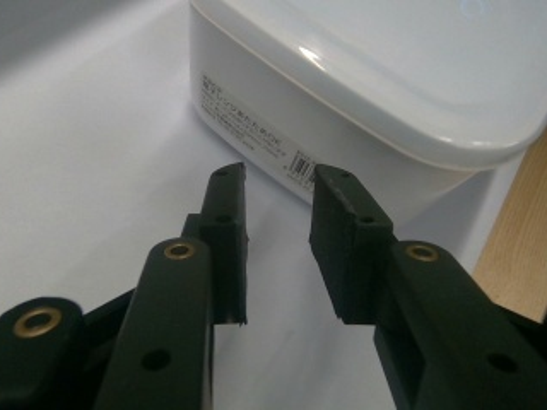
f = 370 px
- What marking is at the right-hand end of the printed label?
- A barcode
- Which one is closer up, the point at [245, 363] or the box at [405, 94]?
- the box at [405, 94]
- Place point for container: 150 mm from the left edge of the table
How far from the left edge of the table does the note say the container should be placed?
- 150 mm
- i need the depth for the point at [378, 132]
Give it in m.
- 0.085 m
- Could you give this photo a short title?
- Gripper reaching toward a white lidded container
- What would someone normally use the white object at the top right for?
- It is normally used for storing things, such as food.
